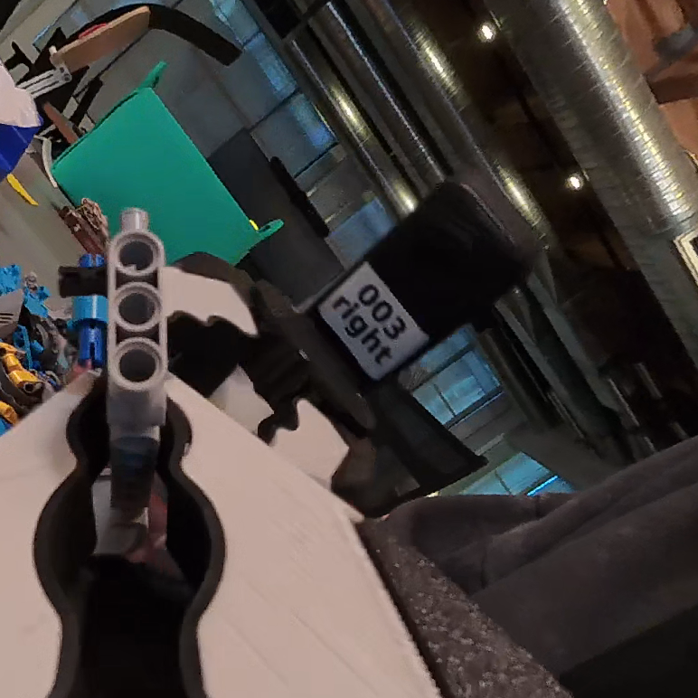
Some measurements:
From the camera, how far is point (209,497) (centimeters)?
About 9.6 centimeters from the camera.

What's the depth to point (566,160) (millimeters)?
Maybe 5426 millimeters.

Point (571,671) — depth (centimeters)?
Its depth is about 32.1 centimeters.

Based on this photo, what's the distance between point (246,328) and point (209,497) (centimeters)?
Estimated: 15.5 centimeters.

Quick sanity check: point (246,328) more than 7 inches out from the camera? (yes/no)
Yes.

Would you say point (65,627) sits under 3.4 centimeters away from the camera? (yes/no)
No.

